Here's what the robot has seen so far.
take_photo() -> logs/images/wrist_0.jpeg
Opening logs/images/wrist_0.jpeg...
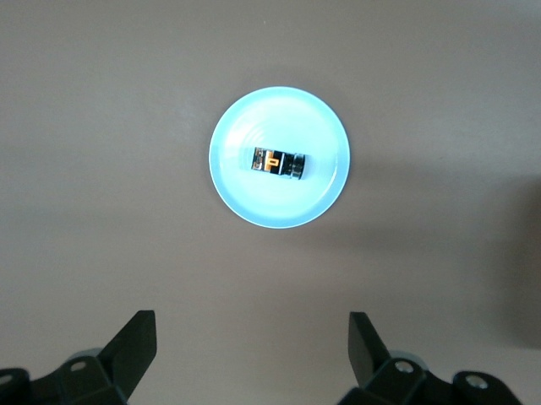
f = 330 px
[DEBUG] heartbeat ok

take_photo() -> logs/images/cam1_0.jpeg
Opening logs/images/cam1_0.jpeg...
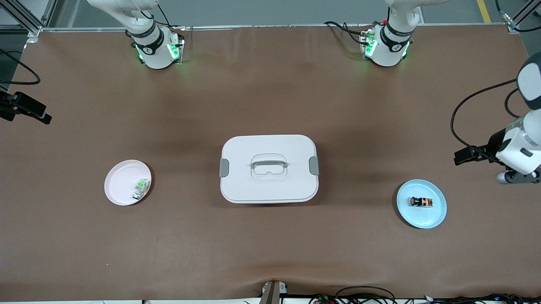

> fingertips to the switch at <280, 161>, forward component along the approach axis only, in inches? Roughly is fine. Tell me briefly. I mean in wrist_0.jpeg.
About 10 in.
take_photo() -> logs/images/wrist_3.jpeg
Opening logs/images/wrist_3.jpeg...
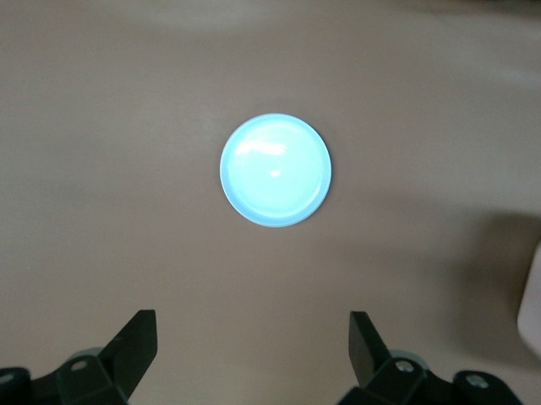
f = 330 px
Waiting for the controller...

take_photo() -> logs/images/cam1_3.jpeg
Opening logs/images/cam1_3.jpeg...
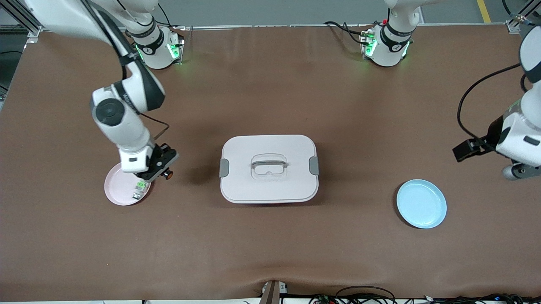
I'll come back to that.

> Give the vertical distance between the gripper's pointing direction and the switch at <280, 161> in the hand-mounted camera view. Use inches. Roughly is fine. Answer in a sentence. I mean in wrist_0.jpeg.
Shift 4 in up to line up.
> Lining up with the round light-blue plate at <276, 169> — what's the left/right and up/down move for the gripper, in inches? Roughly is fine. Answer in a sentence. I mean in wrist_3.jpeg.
The move is 1 in right and 3 in up.
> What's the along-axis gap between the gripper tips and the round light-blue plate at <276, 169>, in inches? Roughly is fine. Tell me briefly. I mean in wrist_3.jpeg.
About 16 in.
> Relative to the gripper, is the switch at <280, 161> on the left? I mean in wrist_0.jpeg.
No.
